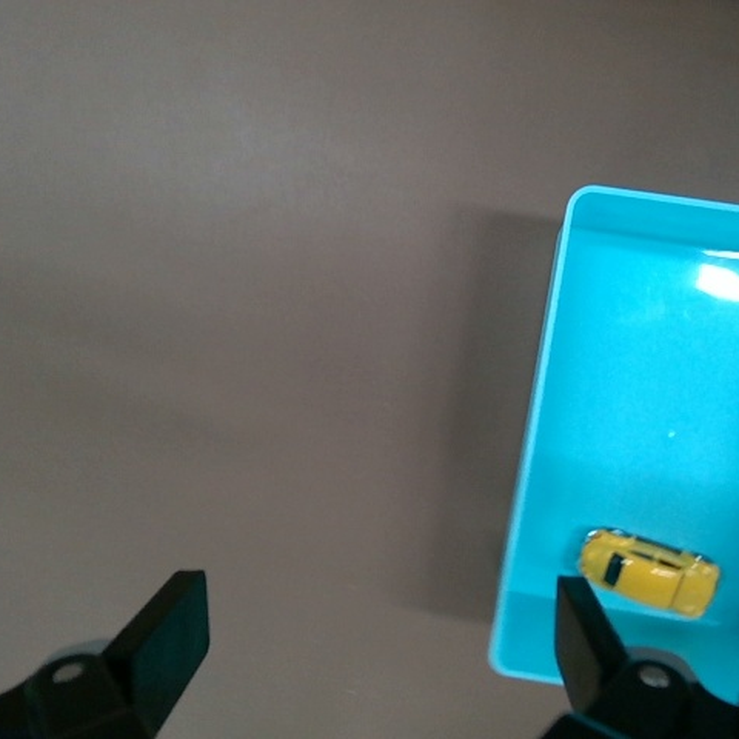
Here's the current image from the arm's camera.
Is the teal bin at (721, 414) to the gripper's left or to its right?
right
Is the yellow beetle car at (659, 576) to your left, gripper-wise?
no
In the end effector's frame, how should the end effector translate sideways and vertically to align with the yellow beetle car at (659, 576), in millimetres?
189 millimetres to the right; 126 millimetres down
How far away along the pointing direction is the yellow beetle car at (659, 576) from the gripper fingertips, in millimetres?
267 millimetres
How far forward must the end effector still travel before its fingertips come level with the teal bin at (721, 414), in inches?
11.5 inches
